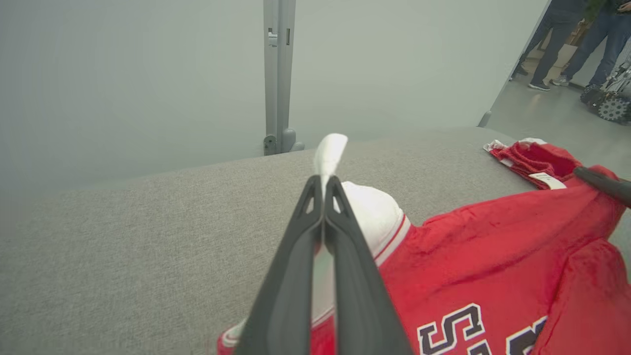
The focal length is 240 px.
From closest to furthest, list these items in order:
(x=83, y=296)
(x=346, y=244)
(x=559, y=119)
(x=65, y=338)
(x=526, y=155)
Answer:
1. (x=346, y=244)
2. (x=65, y=338)
3. (x=83, y=296)
4. (x=526, y=155)
5. (x=559, y=119)

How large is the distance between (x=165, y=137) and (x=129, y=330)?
48.6cm

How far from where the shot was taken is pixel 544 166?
0.37m

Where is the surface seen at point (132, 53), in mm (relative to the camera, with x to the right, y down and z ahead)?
(-352, -218, 439)

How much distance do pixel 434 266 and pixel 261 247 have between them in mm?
171

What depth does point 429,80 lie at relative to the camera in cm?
83.6

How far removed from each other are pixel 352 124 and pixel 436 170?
0.45 metres

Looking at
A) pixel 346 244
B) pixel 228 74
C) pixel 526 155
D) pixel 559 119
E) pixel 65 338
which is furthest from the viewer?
pixel 559 119

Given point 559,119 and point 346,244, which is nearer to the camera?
point 346,244

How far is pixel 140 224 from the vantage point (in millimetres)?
244

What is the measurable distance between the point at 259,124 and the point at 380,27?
0.42 m

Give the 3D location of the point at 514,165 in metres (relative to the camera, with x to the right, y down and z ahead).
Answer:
(0.343, -0.004, 0.413)

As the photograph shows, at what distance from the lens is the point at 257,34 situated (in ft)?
1.69

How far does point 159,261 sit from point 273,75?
488mm

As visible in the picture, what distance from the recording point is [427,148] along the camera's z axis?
0.46 meters

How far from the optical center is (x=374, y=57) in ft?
2.26

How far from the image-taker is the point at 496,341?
7.47 inches

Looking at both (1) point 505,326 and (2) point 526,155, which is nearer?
(1) point 505,326

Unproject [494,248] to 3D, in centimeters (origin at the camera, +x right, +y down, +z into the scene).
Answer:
(18.5, 8.4, 24.8)

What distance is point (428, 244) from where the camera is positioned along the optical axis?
0.781ft

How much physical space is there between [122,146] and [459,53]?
40.96 inches

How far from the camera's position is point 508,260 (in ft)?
0.80

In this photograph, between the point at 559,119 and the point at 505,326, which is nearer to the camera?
the point at 505,326
